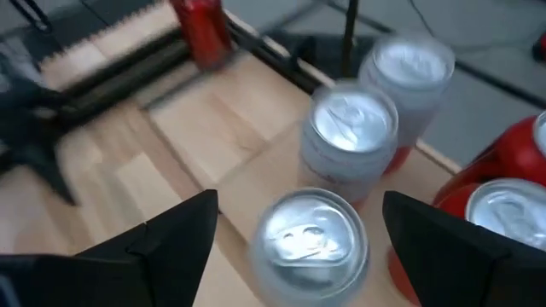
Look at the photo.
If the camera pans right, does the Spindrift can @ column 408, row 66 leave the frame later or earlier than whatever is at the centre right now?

Later.

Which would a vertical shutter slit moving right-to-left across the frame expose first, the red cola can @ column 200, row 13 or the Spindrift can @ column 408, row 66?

The Spindrift can.

